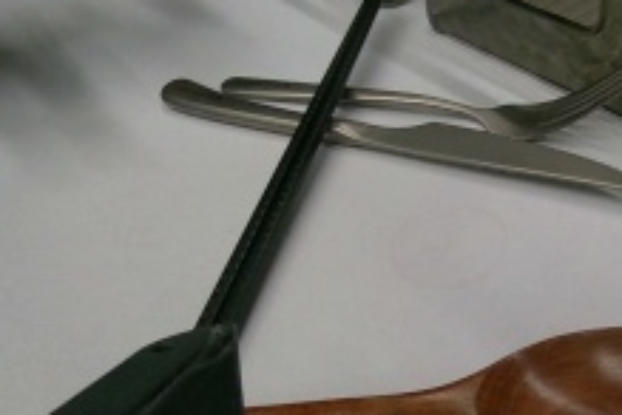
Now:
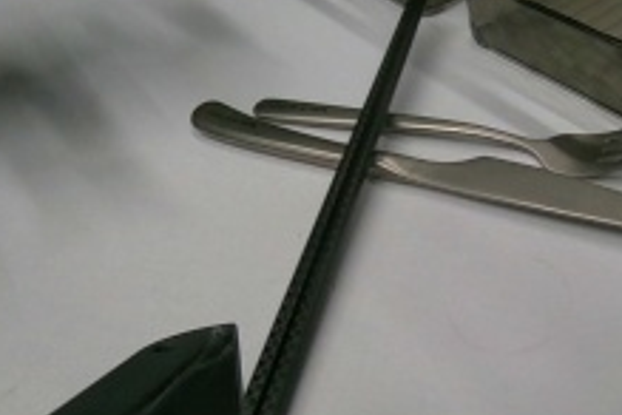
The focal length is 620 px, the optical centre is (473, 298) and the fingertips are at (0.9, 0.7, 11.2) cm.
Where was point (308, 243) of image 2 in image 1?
[263, 195]
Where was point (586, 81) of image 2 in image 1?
[531, 59]
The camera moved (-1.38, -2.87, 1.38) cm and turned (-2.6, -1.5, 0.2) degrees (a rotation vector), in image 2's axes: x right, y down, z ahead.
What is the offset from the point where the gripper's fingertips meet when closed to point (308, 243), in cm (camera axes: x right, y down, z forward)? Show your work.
In image 1: (263, 195)
Lens distortion: small
Corrected for the turn = (263, 195) rotated by (2.6, 1.5, -0.2) degrees = (279, 168)
Parallax in y = 168 - 243 = -75 px
Pixels from centre = 168 - 298 = -130 px
Depth = (focal length * move down - pixels from centre * move ahead) / parallax = (620 * (-2.87) - (-130) * 1.38) / (-75) = (-1779.4 - (-179.4)) / (-75) = -1600 / (-75) = 21.3 cm
Right of the camera = (x - centre x) * depth / focal length = (308 - 473) * 21.3 / 620 = -5.7 cm
Down from the camera = (y - centre y) * depth / focal length = (243 - 298) * 21.3 / 620 = -1.9 cm
Offset = (right, down, depth) - fingertips = (-5.7, -1.9, 21.3) - (0.9, 0.7, 11.2) = (-6.6, -2.6, 10.1) cm
Between the fingers? no
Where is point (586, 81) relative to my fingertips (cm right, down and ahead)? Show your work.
In image 1: (531, 59)
Lens distortion: small
Corrected for the turn = (531, 59) rotated by (2.6, 1.5, -0.2) degrees = (548, 25)
Parallax in y = 25 - 81 = -56 px
Pixels from centre = 25 - 298 = -273 px
Depth = (focal length * move down - pixels from centre * move ahead) / parallax = (620 * (-2.87) - (-273) * 1.38) / (-56) = (-1779.4 - (-376.74)) / (-56) = -1402.66 / (-56) = 25.0 cm
Right of the camera = (x - centre x) * depth / focal length = (586 - 473) * 25.0 / 620 = 4.6 cm
Down from the camera = (y - centre y) * depth / focal length = (81 - 298) * 25.0 / 620 = -8.8 cm
Offset = (right, down, depth) - fingertips = (4.6, -8.8, 25.0) - (0.9, 0.7, 11.2) = (3.7, -9.5, 13.8) cm
Between the fingers? no
